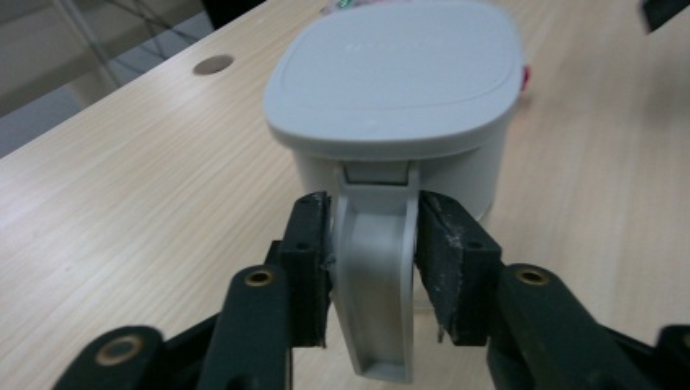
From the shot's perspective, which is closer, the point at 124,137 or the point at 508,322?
the point at 508,322

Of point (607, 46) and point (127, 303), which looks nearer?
point (127, 303)

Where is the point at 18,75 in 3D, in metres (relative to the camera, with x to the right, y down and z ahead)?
(-1.101, -0.405, 1.185)

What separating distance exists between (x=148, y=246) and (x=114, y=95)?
26.2 centimetres

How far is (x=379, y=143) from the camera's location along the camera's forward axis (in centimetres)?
7.9

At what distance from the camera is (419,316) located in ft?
0.55

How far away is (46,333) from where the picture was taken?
19.2cm

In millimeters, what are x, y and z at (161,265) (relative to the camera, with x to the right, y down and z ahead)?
(-111, 42, 212)

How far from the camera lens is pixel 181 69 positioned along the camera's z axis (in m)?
0.42

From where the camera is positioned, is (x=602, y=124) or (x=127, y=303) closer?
(x=127, y=303)

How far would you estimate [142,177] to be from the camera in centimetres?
27.8

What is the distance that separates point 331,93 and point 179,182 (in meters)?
0.21

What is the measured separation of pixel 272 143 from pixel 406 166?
21.1 cm

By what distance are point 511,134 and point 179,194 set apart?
240 millimetres

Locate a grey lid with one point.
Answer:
[399,73]

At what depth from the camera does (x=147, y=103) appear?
369 millimetres

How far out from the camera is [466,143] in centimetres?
8.0

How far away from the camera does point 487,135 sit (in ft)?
0.27
